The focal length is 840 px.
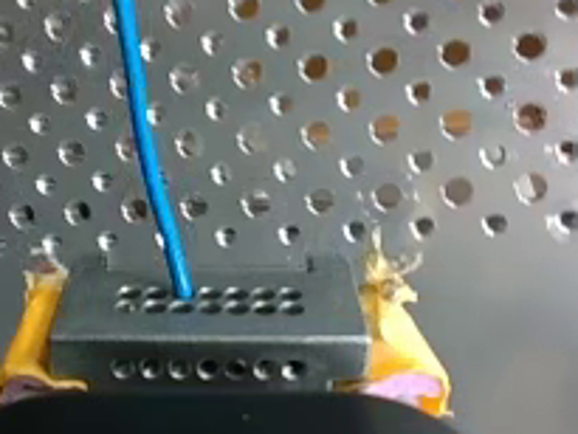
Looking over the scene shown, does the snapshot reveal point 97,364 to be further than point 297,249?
No

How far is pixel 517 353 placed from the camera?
25.9 cm

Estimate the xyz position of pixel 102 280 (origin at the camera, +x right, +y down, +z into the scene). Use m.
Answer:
(-0.027, 0.009, 0.119)

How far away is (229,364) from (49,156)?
0.595 ft

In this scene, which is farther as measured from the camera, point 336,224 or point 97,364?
point 336,224

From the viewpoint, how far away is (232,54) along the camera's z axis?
26.0 centimetres

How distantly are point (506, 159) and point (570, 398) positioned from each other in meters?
0.074

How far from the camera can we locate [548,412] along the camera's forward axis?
260 millimetres

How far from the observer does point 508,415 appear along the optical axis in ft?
0.857

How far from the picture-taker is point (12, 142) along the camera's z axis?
273 millimetres

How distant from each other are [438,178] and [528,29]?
4.8 centimetres

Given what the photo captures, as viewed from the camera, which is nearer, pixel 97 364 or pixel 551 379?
pixel 97 364

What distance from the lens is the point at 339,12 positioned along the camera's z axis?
25.4 centimetres

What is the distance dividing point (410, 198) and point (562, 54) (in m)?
0.057

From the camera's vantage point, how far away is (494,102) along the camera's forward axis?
25.1 cm

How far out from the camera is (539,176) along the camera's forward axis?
253 mm

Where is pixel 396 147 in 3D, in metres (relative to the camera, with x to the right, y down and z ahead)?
(0.032, -0.020, 0.256)
